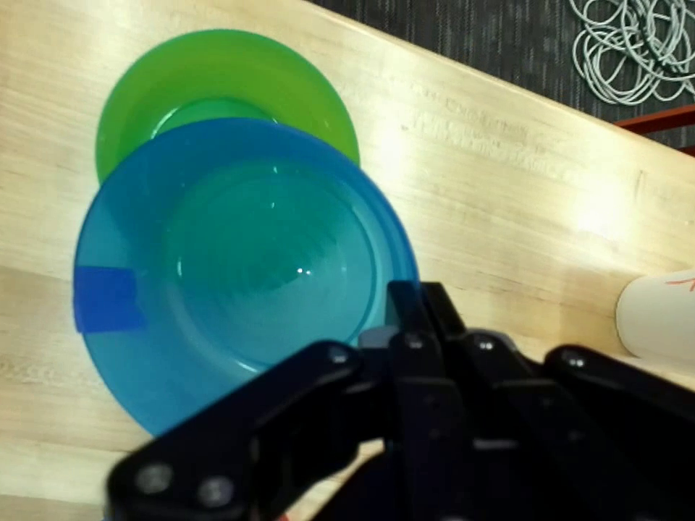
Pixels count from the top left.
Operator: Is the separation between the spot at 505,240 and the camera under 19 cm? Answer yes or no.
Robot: No.
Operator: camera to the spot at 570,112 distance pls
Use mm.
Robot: 360 mm.
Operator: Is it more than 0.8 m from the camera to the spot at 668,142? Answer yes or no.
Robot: Yes.
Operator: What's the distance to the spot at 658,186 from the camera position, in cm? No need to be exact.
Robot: 38 cm.
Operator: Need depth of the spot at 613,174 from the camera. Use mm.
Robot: 371 mm.
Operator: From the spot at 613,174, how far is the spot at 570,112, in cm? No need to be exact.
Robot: 5 cm.
